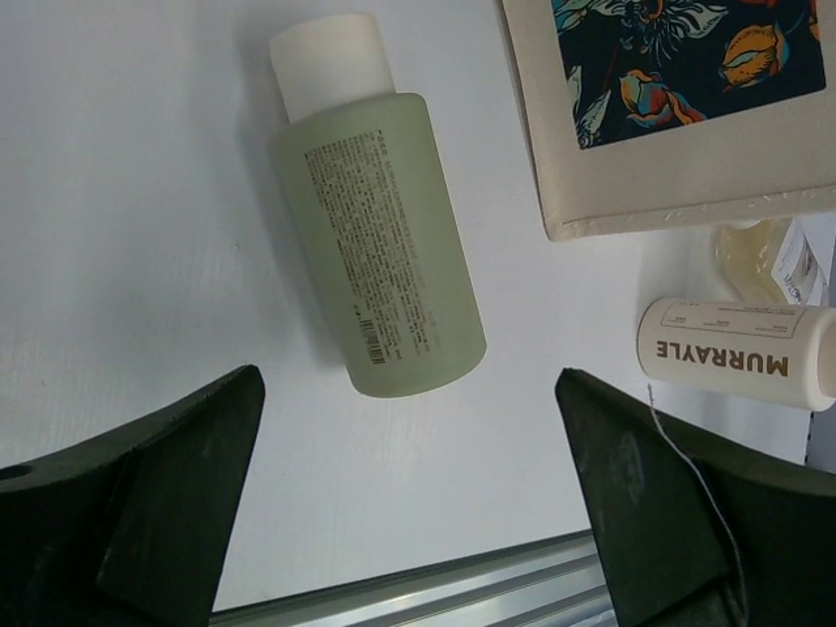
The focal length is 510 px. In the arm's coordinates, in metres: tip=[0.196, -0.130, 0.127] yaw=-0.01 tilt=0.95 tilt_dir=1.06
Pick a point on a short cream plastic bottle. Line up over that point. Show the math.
Short cream plastic bottle: at (753, 352)
Spot straight below the gripper: (281, 342)
Gap right in the picture ~ 0.290 m
Gap up in the picture ~ -0.015 m
Picture right, in the arm's axes = (cos(yaw), sin(yaw)) = (cos(-0.01), sin(-0.01)) = (1.000, -0.010)
Picture up, in the arm's axes = (-sin(yaw), cos(yaw)) = (0.010, 1.000)
Move = gap right * picture right + gap up * picture up = 0.290 * (1.000, -0.010) + (-0.015) * (0.010, 1.000) = (0.290, -0.018) m
Target = tip + move = (0.196, -0.130) + (0.290, -0.018) = (0.486, -0.148) m
Distance to move = sqrt(0.290**2 + (-0.018)**2) = 0.291 m
Already lined up (within 0.02 m)? 0.291 >= 0.02, so no
